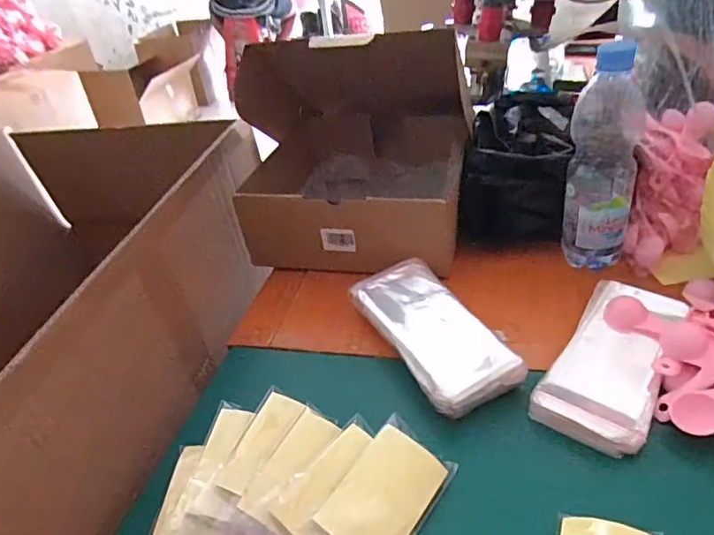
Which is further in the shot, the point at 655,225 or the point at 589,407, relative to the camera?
the point at 655,225

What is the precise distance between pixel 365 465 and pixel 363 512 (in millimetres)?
34

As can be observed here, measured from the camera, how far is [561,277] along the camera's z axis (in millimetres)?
588

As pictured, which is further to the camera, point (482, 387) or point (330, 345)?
point (330, 345)

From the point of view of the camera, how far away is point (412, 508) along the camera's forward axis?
0.376 m

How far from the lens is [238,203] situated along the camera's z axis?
2.081 ft

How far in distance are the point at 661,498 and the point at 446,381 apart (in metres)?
0.184

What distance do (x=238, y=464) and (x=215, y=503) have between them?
32 mm

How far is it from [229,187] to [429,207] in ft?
0.856

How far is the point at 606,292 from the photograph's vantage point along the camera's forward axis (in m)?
0.522

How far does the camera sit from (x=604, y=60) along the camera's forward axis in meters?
0.467

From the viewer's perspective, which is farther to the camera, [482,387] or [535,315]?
[535,315]

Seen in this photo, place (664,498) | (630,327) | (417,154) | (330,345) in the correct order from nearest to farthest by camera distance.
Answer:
(664,498) → (630,327) → (330,345) → (417,154)

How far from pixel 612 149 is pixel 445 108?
0.267 meters

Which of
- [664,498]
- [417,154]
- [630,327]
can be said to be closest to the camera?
[664,498]

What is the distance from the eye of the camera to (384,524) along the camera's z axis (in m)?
0.367

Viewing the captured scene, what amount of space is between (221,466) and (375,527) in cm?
12.5

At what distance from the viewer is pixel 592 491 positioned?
1.346 feet

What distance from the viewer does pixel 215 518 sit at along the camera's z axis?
0.374m

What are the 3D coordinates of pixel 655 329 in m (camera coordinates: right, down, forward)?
(0.271, 0.056, 0.460)

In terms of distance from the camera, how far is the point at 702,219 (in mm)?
541

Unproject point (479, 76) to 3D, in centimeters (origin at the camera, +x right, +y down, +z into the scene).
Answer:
(18.5, -28.8, 77.4)

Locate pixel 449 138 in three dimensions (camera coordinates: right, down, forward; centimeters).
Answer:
(13.2, -18.4, 73.3)
